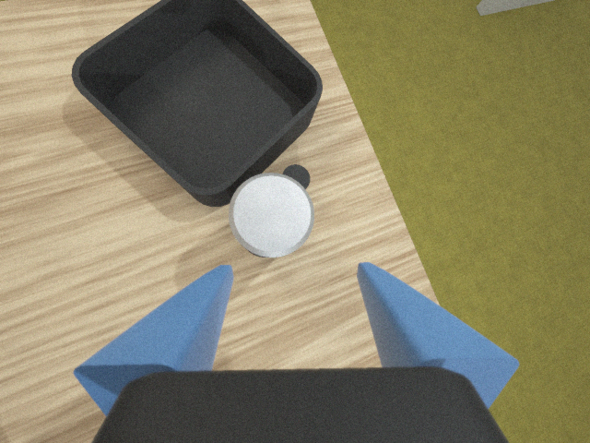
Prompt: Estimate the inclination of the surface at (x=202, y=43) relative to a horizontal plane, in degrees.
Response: 0°

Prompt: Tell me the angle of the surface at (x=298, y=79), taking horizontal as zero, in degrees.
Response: 90°

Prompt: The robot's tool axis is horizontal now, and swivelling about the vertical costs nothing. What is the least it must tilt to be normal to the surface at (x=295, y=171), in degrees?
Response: 90°

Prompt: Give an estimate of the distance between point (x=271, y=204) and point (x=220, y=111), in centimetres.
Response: 19.9 cm

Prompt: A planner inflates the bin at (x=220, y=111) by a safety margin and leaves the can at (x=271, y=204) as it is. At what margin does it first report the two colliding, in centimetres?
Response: 2.2 cm

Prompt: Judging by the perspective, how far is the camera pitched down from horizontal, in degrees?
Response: 77°

